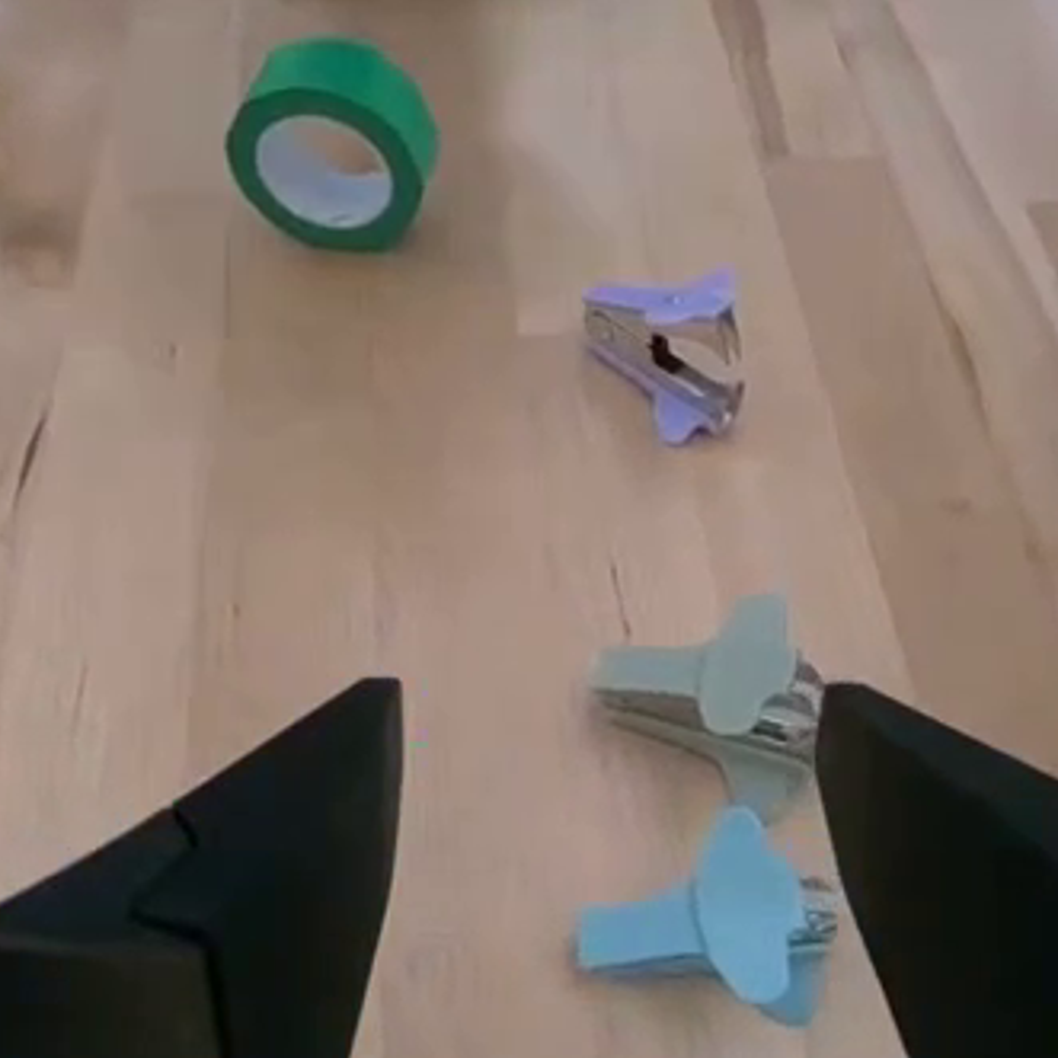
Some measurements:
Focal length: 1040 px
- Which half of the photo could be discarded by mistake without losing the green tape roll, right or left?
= right
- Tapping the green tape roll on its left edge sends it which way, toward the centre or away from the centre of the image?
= toward the centre
